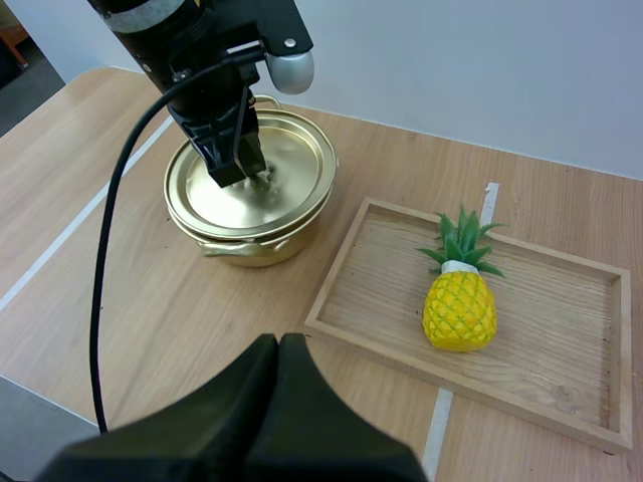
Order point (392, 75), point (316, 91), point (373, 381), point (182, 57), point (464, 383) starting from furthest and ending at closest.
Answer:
point (316, 91), point (392, 75), point (373, 381), point (464, 383), point (182, 57)

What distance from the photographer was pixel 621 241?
0.398m

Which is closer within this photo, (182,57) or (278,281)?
(182,57)

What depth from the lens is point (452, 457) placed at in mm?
300

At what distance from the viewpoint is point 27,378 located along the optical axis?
0.355 meters

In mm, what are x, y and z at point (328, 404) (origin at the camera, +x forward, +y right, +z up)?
(76, 1, -31)

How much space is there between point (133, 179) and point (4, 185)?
171 millimetres

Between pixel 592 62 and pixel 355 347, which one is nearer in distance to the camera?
pixel 355 347

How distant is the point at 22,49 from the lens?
5.640 ft

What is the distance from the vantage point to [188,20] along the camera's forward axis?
0.223m

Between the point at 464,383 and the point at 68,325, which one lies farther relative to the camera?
the point at 68,325

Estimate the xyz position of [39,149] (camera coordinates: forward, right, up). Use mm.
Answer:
(534, -394, 133)

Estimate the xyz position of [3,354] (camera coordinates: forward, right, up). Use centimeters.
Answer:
(36.9, -30.6, -10.5)

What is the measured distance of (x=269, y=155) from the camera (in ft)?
1.303

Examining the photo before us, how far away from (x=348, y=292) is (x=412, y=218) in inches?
4.17

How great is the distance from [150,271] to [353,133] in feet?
0.994

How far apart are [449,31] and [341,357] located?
0.342 metres

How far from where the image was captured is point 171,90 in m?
0.241

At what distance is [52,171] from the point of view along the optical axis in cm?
50.7

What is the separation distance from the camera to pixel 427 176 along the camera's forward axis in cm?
46.4

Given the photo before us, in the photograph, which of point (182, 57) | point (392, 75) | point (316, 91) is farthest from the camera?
point (316, 91)

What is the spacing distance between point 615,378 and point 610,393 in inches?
0.50

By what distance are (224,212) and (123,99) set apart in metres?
0.365
